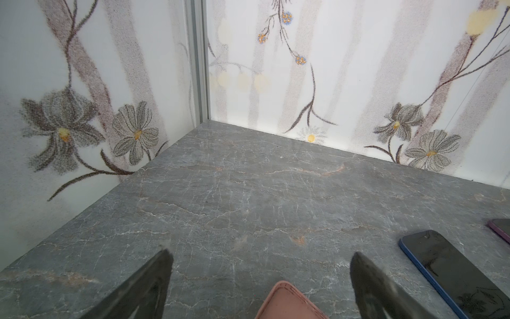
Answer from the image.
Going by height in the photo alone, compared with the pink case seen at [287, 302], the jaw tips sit higher.
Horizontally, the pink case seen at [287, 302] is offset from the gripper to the right.
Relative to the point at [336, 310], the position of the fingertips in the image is higher.
